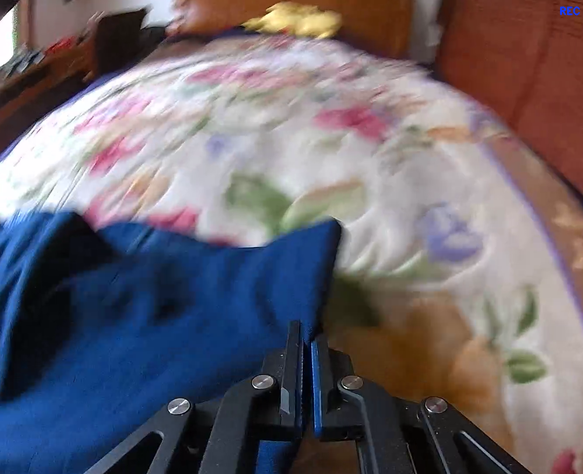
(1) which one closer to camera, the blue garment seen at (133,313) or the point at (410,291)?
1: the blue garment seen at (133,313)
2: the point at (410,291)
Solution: 1
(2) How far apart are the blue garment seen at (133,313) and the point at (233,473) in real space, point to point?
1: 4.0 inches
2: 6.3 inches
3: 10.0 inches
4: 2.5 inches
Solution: 2
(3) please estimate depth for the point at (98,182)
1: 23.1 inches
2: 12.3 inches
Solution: 2
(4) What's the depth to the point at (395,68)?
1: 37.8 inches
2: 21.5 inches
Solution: 1
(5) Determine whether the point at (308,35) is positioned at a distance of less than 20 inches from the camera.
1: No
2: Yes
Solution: 1
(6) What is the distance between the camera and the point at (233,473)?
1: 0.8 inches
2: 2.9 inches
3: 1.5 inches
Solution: 3
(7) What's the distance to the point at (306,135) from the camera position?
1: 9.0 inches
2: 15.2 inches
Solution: 2
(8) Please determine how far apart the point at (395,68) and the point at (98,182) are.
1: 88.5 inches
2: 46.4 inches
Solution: 2
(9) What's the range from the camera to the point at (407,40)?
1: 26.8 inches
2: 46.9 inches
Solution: 2
